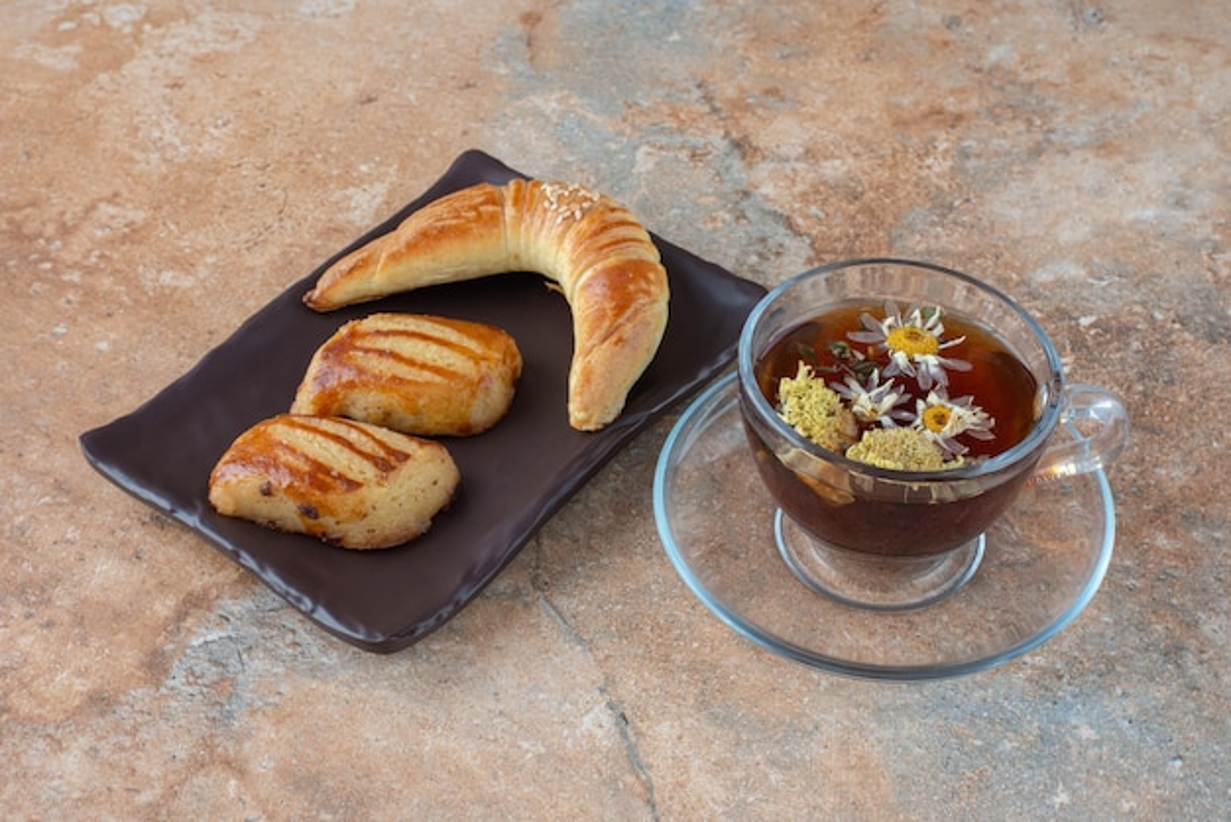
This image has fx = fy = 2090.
### Distance of the glass saucer from the lens?
609 mm

### Compute the depth of the golden baked cookie located at (335, 480) in camera coordinates.
628 mm

### depth from camera for the glass teacup
582 mm

### Please tell me the depth of the black rectangular plate as seen from the camera.
667 mm

### Find the distance between the spot at pixel (612, 488) and the camera.
679 mm

### Depth reading at the crescent-shaped pastry?
727 mm

### Find the depth of the spot at pixel (921, 620).
615 mm

